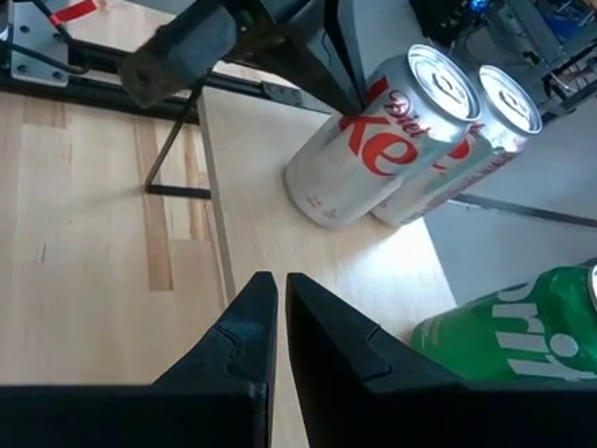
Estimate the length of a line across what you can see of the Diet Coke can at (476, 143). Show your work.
Physical size ≈ 10.6 cm
Edge pixels: (422, 216), (519, 87)
Size in the image = √((519 − 422)² + (216 − 87)²) = 161 px
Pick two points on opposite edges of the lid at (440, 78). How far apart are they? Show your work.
Physical size ≈ 5.5 cm
Edge pixels: (410, 48), (478, 116)
Size in the image = √((478 − 410)² + (116 − 48)²) = 96 px
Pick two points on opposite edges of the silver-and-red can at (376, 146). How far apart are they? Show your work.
Physical size ≈ 12.8 cm
Edge pixels: (307, 215), (455, 68)
Size in the image = √((455 − 307)² + (215 − 68)²) = 209 px
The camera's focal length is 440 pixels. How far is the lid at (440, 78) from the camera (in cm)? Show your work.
Depth = focal length × physical size / size in the image = 440 × 5.5 / 96 = 25.2 cm
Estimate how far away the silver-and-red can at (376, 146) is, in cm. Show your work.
Depth = focal length × physical size / size in the image = 440 × 12.8 / 209 = 26.9 cm
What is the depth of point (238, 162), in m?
0.310
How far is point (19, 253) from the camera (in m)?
0.354
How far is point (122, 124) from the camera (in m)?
0.464
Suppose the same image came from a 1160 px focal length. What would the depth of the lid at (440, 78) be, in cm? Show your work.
Depth = focal length × physical size / size in the image = 1160 × 5.5 / 96 = 66.5 cm
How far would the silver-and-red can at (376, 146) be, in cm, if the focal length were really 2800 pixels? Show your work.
Depth = focal length × physical size / size in the image = 2800 × 12.8 / 209 = 171.5 cm
